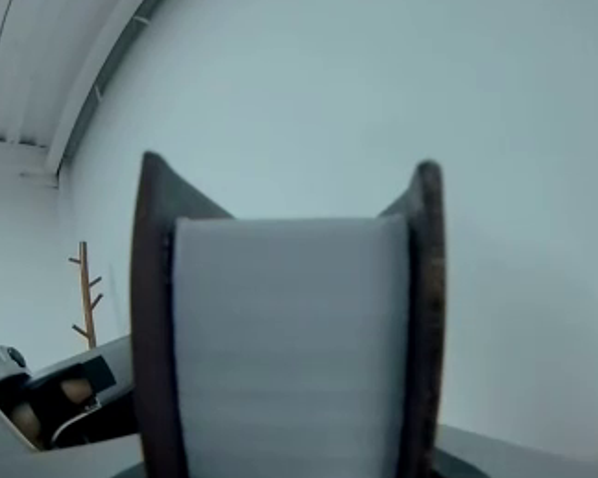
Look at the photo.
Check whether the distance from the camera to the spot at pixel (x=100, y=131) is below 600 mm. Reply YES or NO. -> NO
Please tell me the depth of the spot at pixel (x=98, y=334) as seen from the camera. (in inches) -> 48.5 in
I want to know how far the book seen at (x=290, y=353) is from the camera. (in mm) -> 57 mm
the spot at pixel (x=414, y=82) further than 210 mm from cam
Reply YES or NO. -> YES
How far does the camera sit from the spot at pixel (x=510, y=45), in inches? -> 13.9 in
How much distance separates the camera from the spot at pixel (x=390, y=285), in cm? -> 5.9 cm
